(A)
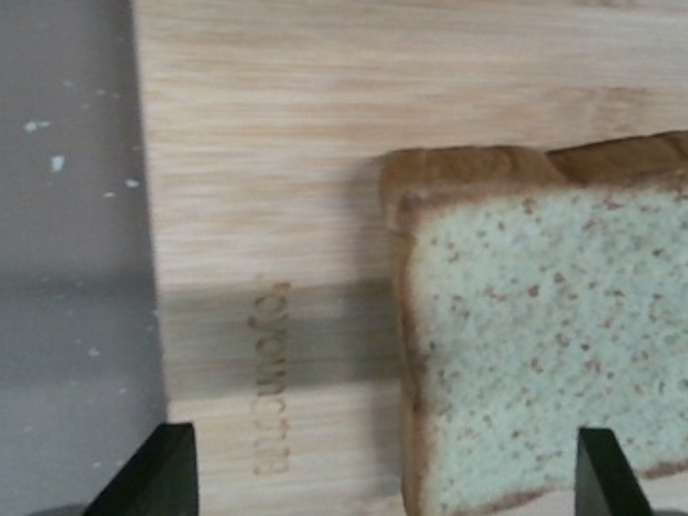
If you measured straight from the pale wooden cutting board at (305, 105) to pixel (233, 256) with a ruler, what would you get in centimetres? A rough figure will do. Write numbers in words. Four centimetres
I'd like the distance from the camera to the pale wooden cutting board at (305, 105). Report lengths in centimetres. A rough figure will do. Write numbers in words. Sixteen centimetres
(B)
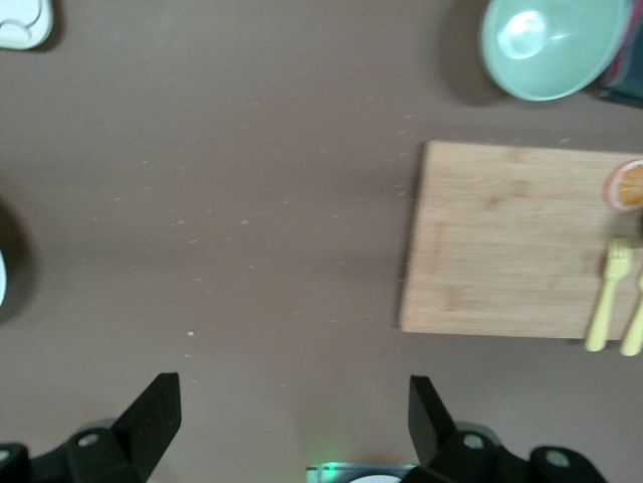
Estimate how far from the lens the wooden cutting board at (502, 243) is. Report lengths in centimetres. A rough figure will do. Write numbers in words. Forty-five centimetres
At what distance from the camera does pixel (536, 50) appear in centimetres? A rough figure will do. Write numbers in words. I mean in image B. Thirty-eight centimetres
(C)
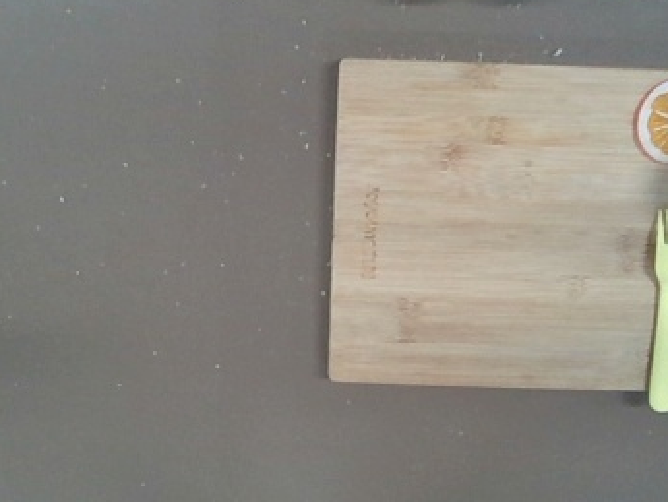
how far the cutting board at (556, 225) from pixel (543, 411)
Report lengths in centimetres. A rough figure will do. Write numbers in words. Sixteen centimetres
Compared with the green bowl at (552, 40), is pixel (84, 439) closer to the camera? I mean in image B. Yes
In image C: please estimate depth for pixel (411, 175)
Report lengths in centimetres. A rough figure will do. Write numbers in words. Fifty-two centimetres
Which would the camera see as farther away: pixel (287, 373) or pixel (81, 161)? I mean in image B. Pixel (287, 373)
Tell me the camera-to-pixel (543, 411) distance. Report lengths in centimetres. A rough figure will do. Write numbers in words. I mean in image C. Fifty-nine centimetres
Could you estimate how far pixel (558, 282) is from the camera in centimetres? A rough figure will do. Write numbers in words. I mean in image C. Fifty-five centimetres
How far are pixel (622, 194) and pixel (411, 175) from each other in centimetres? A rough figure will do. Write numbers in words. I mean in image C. Fifteen centimetres
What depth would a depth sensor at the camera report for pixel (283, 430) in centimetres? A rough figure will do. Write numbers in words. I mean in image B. Fifty-eight centimetres
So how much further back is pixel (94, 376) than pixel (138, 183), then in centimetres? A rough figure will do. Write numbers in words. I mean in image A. Three centimetres
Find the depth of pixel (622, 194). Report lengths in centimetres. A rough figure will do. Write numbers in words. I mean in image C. Fifty-three centimetres
